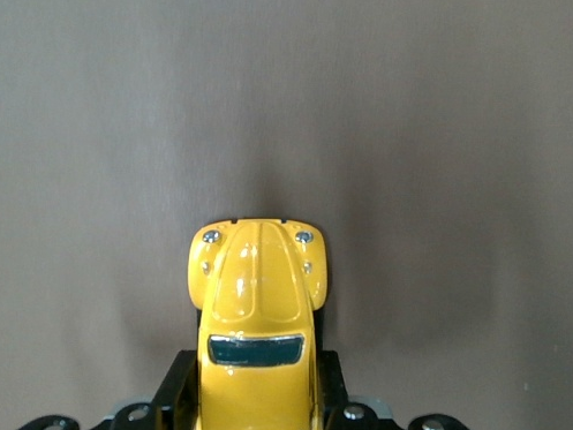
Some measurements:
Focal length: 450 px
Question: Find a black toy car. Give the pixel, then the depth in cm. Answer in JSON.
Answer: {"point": null, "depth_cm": null}

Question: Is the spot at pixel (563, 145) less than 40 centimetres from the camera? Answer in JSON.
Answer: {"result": true}

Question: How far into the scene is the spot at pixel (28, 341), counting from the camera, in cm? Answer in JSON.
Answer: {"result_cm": 16.8}

